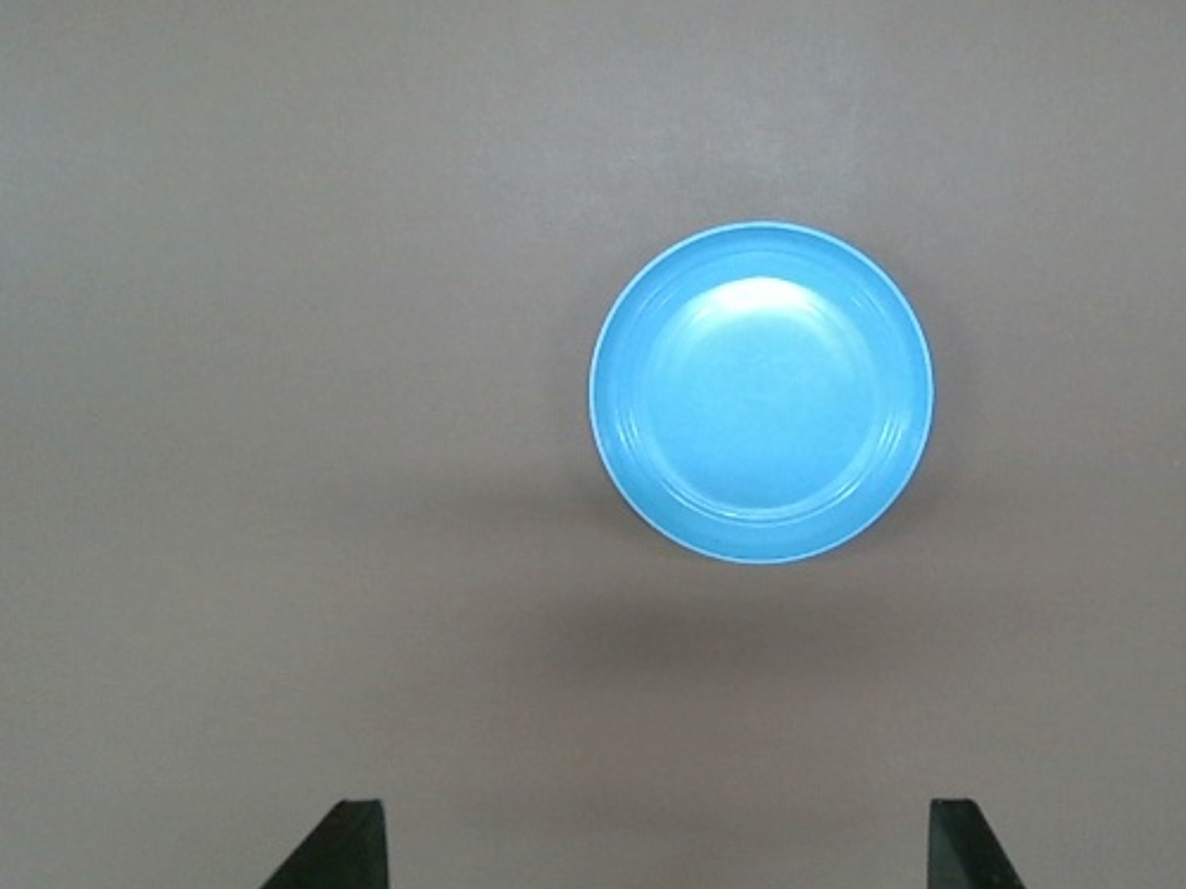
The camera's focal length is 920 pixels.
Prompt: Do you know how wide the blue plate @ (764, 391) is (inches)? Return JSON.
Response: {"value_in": 7.8}

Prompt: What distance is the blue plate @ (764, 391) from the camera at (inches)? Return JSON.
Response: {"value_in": 21.6}

